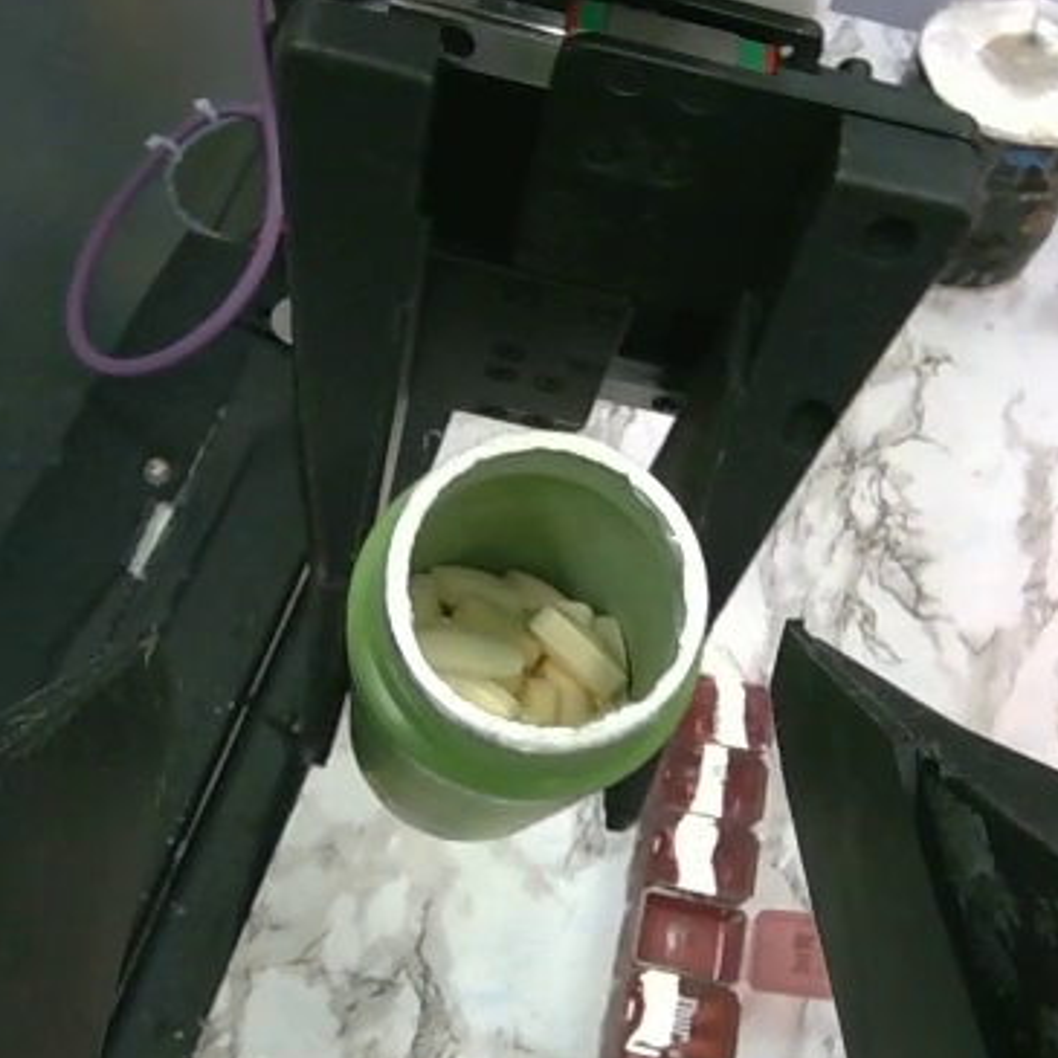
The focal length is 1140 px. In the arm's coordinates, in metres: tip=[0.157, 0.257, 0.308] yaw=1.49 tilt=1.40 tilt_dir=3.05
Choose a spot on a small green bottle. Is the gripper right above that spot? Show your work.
Small green bottle: at (560, 508)
Where the gripper would land: (432, 994)
Gap right in the picture ≈ 0.013 m
Gap up in the picture ≈ 0.026 m
Picture right, in the arm's axes = (cos(yaw), sin(yaw)) = (cos(1.49), sin(1.49)) = (0.081, 0.997)
Picture up, in the arm's axes = (-sin(yaw), cos(yaw)) = (-0.997, 0.081)
Move = gap right × picture right + gap up × picture up = 0.013 × (0.081, 0.997) + 0.026 × (-0.997, 0.081) = (-0.025, 0.015) m
New position = tip + move = (0.157, 0.257) + (-0.025, 0.015) = (0.132, 0.272) m
Distance to move = √((-0.025)² + 0.015²) = 0.029 m
Lined up (within 0.02 m)? 0.029 ≥ 0.02, so no
